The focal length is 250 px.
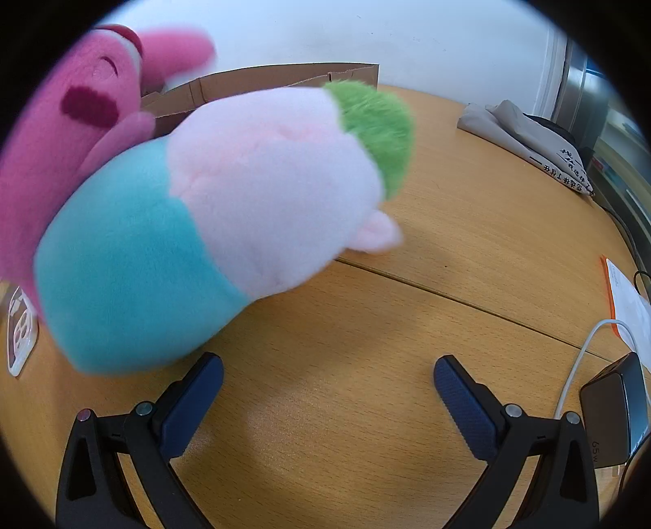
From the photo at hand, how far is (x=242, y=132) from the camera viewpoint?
6.0cm

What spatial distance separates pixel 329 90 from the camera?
0.236ft

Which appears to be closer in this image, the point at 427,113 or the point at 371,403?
the point at 371,403

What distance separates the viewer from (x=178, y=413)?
0.211 ft

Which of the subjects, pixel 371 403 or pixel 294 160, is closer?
pixel 294 160

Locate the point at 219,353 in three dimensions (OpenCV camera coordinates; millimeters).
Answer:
(-55, 36, 116)

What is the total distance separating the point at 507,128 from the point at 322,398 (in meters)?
0.517

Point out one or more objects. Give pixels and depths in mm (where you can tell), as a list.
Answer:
- pink plush (77, 122)
- folded grey cloth (525, 134)
- small white tag (20, 329)
- black charger (614, 410)
- box (259, 81): 361 mm

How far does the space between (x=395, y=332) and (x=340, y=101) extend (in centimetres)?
10.7

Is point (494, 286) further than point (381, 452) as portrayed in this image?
Yes

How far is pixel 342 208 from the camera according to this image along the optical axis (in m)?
0.076

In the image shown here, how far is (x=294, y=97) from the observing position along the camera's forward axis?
65 mm

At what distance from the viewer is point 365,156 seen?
0.075 metres

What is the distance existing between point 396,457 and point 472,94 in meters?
0.889

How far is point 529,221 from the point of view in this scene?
0.605 feet

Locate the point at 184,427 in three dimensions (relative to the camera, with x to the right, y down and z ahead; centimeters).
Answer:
(-5.0, 5.0, 6.6)

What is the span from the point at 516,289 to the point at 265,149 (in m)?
0.170

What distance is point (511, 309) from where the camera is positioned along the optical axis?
0.128 meters
